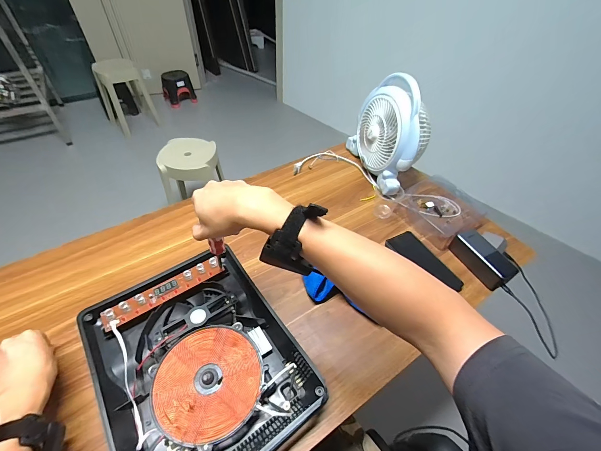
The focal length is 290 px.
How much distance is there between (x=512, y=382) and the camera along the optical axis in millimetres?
237

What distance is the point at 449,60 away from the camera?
115.7 cm

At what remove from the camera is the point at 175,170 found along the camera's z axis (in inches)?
51.92

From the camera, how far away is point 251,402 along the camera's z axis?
0.41 m

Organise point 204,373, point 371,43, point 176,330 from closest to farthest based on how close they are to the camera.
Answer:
1. point 204,373
2. point 176,330
3. point 371,43

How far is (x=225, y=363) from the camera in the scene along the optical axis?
1.451 feet

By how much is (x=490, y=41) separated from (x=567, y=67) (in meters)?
0.41

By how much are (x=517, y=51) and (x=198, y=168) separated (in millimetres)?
1201

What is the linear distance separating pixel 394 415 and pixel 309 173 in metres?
0.65

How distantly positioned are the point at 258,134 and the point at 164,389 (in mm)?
2195

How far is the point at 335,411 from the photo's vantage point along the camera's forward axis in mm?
452

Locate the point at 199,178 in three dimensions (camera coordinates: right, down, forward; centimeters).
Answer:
(-46.9, -21.7, 134.9)

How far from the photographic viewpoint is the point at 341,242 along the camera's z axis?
1.022ft

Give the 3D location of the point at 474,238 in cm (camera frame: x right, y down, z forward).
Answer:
(37.5, 2.7, 62.2)

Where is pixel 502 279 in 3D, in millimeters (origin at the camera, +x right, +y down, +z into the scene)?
(406, 109, 582)

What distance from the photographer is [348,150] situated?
94.6 centimetres

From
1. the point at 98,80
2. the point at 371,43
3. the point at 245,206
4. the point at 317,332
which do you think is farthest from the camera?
the point at 98,80

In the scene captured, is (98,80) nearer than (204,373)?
No

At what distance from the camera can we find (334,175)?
861 millimetres

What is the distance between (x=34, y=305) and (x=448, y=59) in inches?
59.29

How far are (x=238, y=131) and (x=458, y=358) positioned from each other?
243.5 centimetres

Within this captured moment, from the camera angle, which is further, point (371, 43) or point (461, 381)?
point (371, 43)
